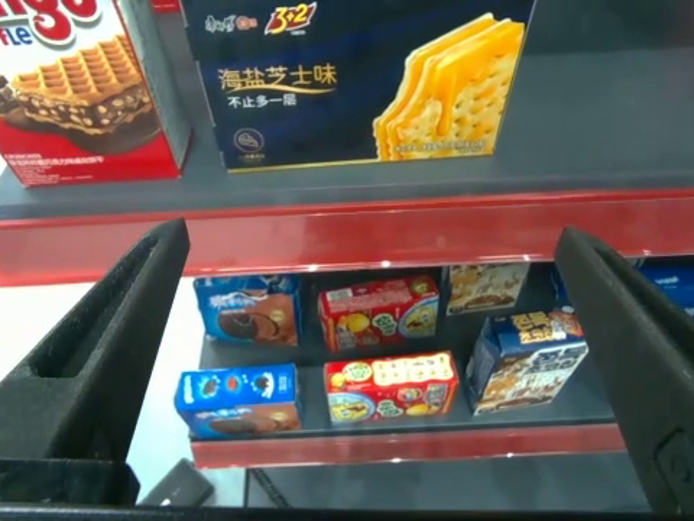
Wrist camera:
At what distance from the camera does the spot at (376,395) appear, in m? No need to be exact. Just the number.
0.51
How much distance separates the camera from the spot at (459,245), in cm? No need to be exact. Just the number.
26
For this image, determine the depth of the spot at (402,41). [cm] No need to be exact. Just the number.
21
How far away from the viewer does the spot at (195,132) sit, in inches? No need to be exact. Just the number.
11
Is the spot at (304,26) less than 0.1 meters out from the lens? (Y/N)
N
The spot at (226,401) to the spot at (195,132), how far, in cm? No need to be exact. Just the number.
30
